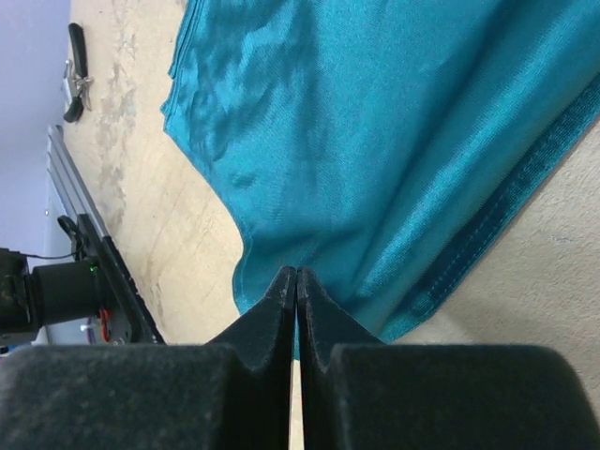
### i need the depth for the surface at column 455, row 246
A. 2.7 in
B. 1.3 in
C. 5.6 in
C

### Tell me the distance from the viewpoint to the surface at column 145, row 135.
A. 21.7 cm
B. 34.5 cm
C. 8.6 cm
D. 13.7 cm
B

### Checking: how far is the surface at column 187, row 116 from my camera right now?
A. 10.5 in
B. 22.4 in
A

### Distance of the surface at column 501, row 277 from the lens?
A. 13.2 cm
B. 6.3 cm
A

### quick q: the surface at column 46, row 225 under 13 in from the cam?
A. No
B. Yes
A

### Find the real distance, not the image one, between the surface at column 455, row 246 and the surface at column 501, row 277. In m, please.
0.018 m

